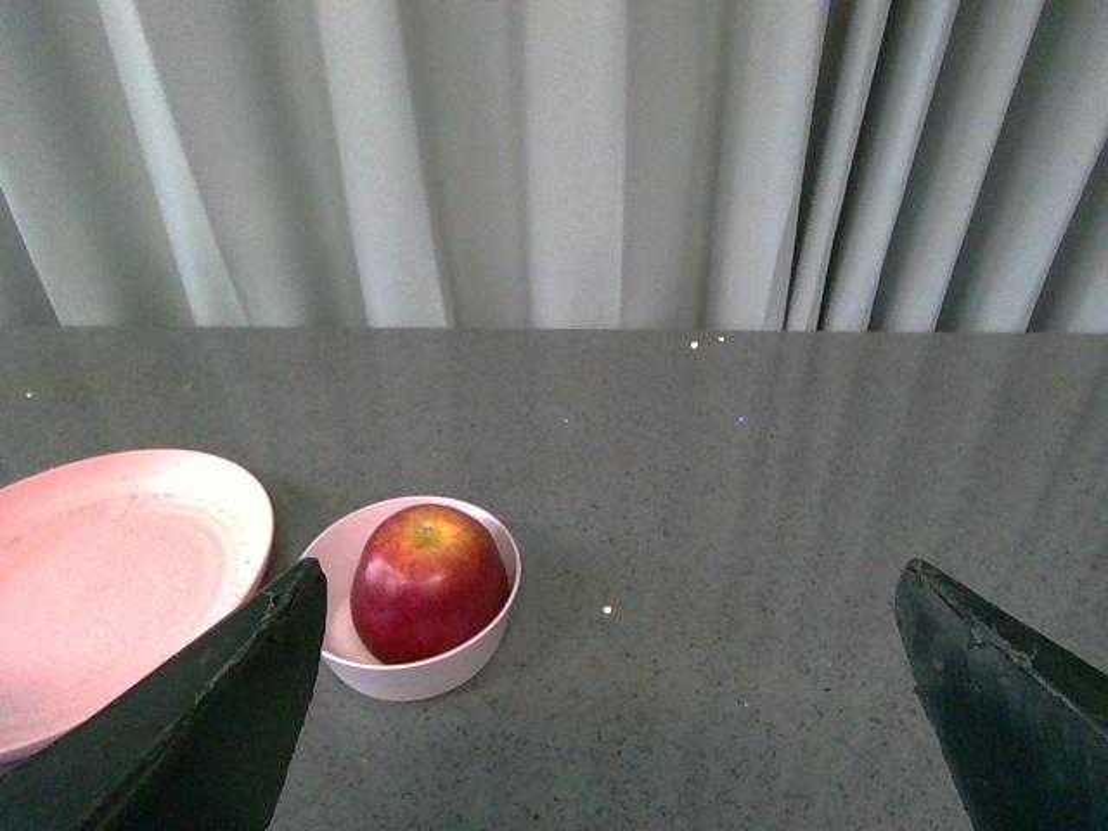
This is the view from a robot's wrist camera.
(1) If this photo were printed as a transparency, would the plate near <128, 549> appear on the left or right when viewed face-up?
A) left
B) right
Solution: A
(2) Looking at this photo directly, which side of the picture is the plate near <128, 549> on, left or right?
A) left
B) right
Solution: A
